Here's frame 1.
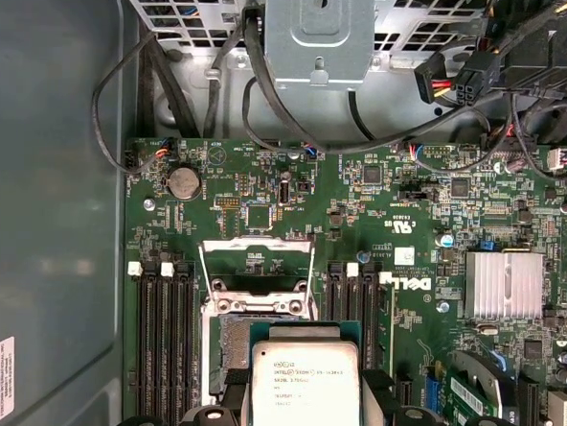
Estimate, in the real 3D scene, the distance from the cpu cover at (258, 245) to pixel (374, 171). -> 9.1 cm
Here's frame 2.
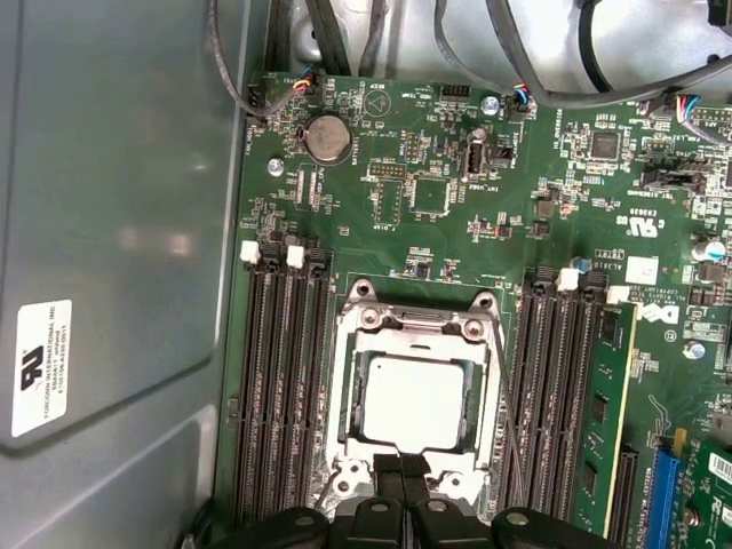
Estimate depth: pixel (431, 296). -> 20.7 cm
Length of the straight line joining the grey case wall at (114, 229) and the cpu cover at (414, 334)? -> 12.5 cm
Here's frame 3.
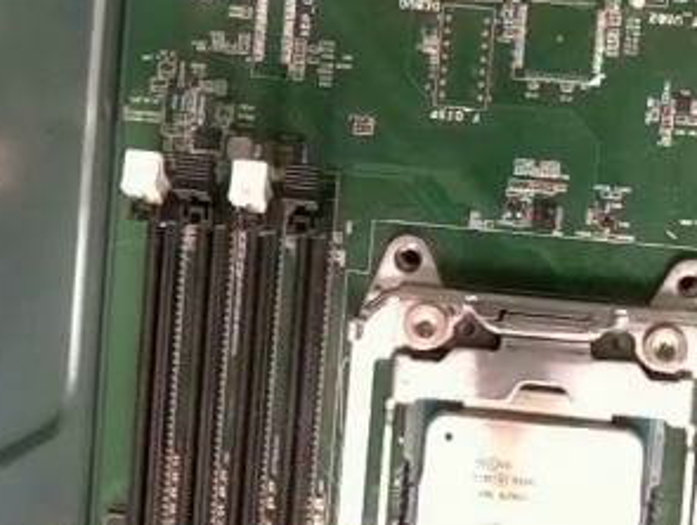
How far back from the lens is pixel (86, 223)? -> 19.2 cm
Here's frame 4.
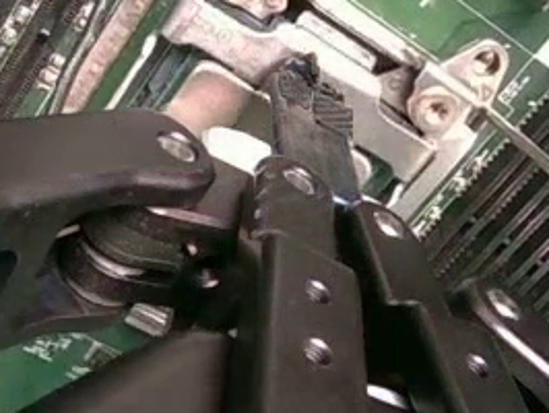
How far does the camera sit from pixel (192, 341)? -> 8.7 cm
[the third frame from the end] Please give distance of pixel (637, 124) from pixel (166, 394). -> 22.6 cm
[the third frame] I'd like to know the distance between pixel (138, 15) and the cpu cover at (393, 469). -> 10.6 cm
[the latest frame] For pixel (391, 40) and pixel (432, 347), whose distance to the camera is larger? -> Pixel (391, 40)
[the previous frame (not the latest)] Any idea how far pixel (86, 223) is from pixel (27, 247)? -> 2.0 cm
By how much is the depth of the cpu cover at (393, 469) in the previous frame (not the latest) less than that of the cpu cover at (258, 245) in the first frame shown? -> 5.9 cm
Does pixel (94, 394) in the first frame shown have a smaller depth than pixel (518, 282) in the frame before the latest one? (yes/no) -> No
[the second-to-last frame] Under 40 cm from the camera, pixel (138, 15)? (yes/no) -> Yes
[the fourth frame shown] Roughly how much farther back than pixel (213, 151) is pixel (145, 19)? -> 2.1 cm
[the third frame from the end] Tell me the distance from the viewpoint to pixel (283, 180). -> 21.1 cm
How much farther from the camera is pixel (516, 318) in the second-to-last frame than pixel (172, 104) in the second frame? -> 2.7 cm
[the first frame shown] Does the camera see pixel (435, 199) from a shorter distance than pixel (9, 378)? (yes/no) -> No
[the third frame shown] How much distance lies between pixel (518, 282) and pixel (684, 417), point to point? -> 4.1 cm
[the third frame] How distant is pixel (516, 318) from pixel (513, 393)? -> 1.5 cm
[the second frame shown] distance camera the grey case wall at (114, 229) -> 12.9 cm
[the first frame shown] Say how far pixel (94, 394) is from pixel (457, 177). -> 26.1 cm
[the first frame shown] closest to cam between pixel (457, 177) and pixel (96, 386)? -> Pixel (96, 386)
